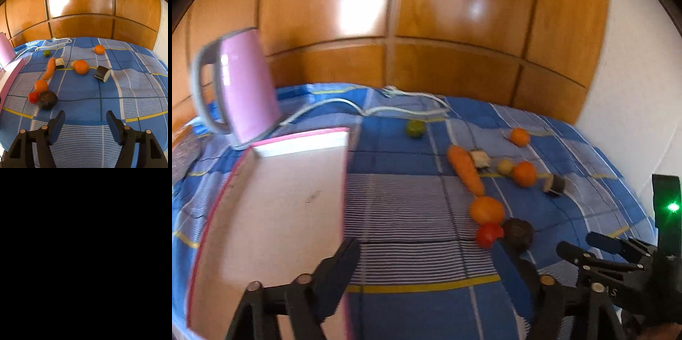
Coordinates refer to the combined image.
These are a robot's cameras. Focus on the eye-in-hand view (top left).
The distance separating the small cut block at (59, 63) and the tomato at (33, 97) is roughly 13 cm.
For the tomato at (33, 97) versus the small cut block at (59, 63), closer to the camera is the tomato.
The vector from the spot at pixel (127, 47) to the small pale fruit at (72, 64) has a length of 30 cm.
When the dark round fruit at (47, 100) and the carrot at (50, 68) are compared by camera distance, the farther is the carrot.
